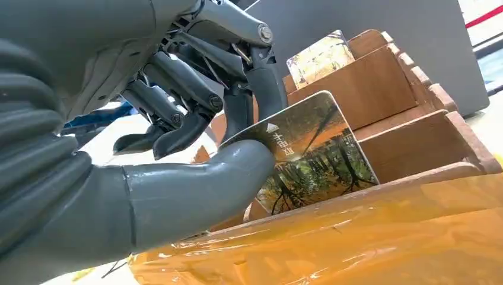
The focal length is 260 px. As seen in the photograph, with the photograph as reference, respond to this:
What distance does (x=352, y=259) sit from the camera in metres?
0.094

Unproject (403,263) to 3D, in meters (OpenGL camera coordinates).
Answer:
(0.053, -0.041, -0.088)

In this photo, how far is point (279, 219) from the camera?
10.2 centimetres

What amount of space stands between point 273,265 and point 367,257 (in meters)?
0.037

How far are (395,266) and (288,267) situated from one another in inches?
1.55

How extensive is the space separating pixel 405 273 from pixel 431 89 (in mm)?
75

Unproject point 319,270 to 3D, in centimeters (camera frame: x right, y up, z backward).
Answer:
(2.7, -4.9, -10.0)

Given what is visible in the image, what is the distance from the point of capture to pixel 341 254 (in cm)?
9.6

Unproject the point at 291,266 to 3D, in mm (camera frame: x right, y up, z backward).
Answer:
(17, -50, -104)

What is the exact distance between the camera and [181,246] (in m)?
0.124

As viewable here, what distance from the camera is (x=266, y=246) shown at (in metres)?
0.106

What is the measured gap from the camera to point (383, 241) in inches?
3.49

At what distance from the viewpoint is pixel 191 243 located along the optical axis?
121mm

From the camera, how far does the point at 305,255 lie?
0.101 meters

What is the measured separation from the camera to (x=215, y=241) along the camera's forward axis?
0.380ft
